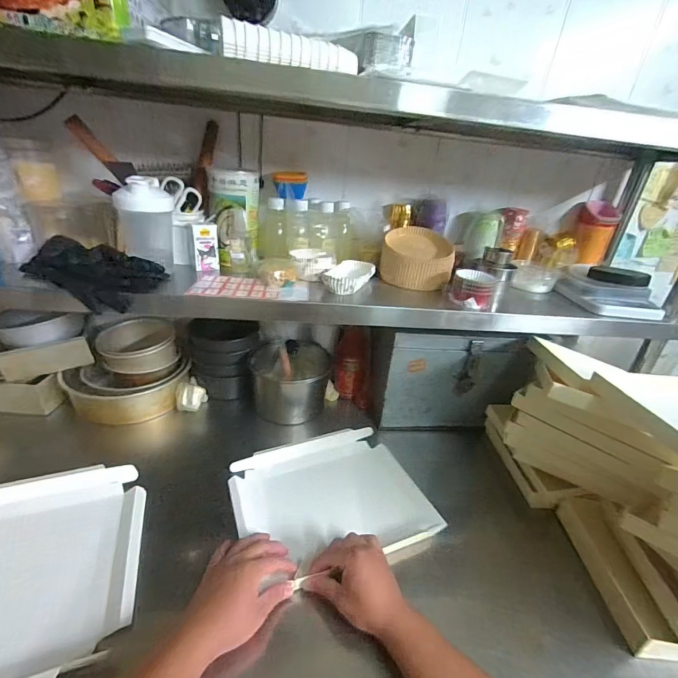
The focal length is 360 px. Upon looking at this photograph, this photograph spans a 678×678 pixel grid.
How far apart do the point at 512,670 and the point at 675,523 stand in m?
0.272

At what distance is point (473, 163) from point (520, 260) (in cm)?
24.7

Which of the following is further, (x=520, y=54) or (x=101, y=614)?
(x=520, y=54)

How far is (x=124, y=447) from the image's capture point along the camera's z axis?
80.9 cm

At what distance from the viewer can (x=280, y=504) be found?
24.77 inches

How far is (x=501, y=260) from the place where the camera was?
78.0 centimetres

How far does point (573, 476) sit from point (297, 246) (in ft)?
2.223

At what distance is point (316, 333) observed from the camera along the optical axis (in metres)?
0.923

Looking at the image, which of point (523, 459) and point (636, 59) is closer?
point (523, 459)

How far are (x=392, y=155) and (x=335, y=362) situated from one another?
48.8cm

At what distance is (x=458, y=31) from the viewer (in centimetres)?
71.6

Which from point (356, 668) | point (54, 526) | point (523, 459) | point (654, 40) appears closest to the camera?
point (356, 668)

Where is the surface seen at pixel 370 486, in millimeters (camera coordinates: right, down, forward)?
(60, 283, 687)

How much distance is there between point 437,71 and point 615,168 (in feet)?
1.566

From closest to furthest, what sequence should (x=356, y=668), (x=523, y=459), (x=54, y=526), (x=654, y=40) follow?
(x=356, y=668), (x=54, y=526), (x=523, y=459), (x=654, y=40)

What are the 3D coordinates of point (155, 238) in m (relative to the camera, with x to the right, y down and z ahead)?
(-0.329, -0.180, 0.667)

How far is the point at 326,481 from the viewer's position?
27.33 inches

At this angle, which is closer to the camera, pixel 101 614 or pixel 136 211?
pixel 101 614

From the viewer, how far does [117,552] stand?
0.527 meters

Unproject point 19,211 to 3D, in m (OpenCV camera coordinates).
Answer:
(-0.550, -0.218, 0.644)

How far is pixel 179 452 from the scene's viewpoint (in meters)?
0.852

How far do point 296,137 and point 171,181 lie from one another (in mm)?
272

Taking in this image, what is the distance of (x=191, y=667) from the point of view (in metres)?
0.391
